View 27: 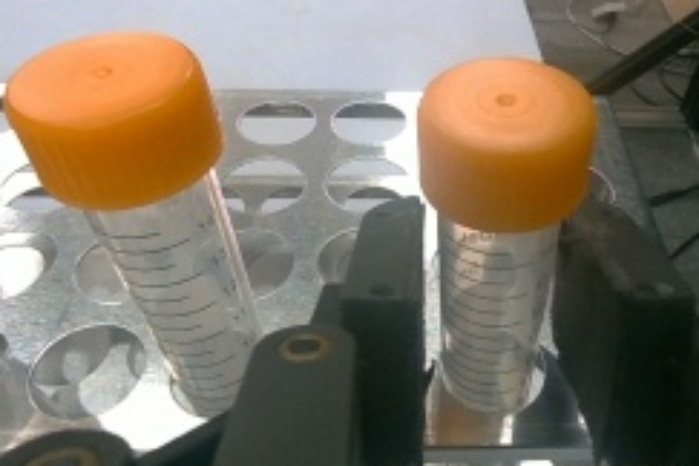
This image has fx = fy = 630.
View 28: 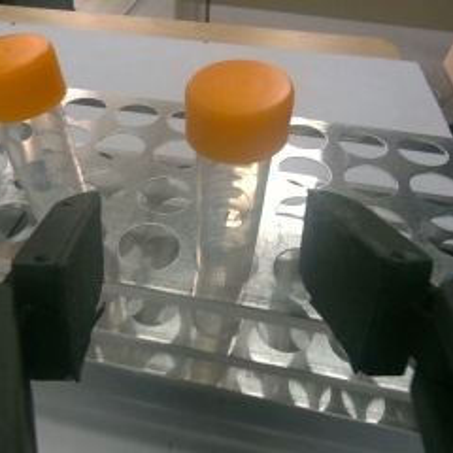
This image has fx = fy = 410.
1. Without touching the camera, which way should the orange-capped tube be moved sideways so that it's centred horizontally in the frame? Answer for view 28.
right
